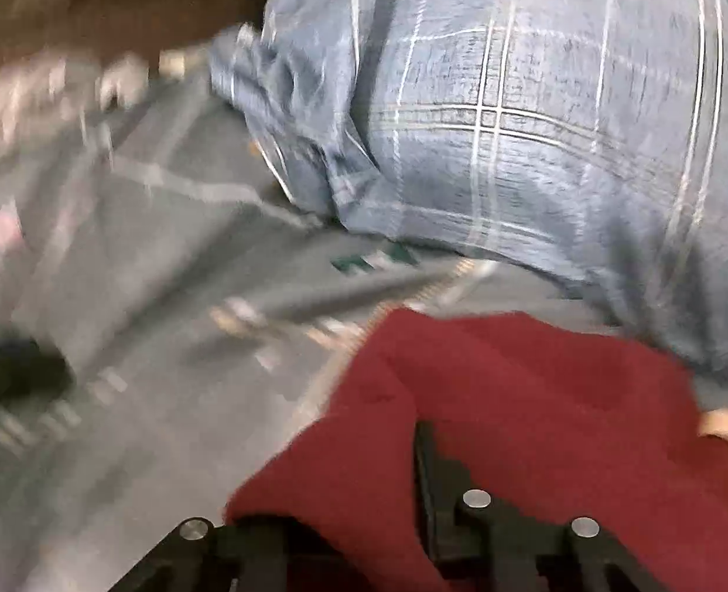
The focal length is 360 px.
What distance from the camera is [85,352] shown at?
0.600 feet

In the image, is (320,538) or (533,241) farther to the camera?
(533,241)

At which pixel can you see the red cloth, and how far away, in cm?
(552,415), 11.7 cm

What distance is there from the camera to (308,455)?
0.08 m

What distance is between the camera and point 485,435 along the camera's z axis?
0.367ft

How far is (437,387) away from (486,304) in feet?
0.27

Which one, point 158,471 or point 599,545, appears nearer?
point 599,545

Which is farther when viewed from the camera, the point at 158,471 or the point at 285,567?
the point at 158,471

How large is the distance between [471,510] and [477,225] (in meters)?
0.17

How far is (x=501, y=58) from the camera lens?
0.558 feet

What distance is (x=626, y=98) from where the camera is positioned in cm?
14.1

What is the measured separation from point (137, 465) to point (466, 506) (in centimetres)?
15.7

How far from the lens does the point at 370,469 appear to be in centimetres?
8.1

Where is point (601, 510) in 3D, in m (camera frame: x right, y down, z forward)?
(0.081, 0.072, 0.086)

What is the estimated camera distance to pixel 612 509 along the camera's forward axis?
86mm

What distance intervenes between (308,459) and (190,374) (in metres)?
0.13

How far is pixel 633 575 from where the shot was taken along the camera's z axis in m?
0.04

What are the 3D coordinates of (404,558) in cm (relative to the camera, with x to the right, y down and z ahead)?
(0.8, 5.3, 5.9)
